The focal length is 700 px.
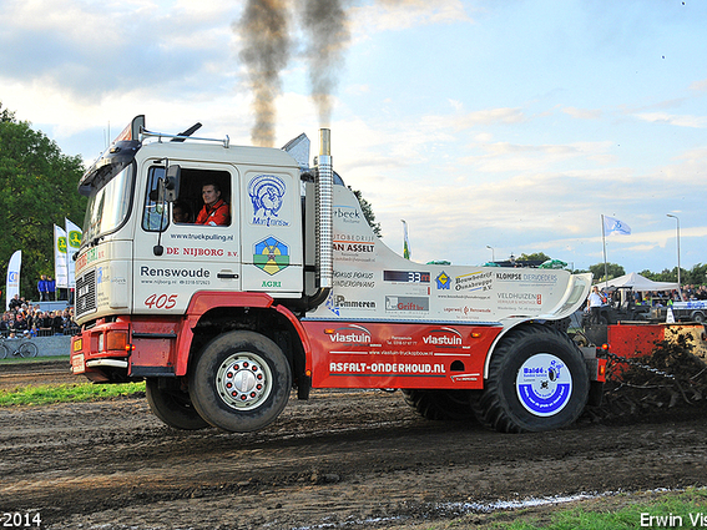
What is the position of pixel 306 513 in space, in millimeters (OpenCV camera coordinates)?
(-334, 1745, 4952)

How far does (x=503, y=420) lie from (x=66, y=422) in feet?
19.5

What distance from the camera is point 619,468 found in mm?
6169

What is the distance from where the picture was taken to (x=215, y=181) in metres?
7.36

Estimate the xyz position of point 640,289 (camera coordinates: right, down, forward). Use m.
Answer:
(18.74, 1.63, 46.39)

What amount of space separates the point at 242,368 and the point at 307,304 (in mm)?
1013

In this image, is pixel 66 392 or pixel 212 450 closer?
pixel 212 450

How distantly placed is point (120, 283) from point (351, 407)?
4720 mm

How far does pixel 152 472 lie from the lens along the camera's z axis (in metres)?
6.27

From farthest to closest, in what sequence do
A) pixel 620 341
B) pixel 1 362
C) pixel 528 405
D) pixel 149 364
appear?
pixel 1 362, pixel 620 341, pixel 528 405, pixel 149 364

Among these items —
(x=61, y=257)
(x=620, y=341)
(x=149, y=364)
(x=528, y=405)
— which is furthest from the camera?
(x=61, y=257)

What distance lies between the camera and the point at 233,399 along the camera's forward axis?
6.94 meters

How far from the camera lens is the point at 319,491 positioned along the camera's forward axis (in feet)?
18.1

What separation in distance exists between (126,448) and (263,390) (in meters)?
1.77

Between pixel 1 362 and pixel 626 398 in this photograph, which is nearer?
pixel 626 398

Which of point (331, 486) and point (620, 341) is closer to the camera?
point (331, 486)

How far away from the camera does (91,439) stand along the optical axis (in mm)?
8215

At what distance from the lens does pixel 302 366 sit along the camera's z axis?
7.49 metres

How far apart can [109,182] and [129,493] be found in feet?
11.3

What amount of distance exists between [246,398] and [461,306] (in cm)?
272

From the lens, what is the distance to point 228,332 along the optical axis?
707 centimetres

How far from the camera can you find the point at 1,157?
43.7 m

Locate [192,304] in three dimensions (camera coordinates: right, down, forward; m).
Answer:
(-1.59, 0.40, 6.96)
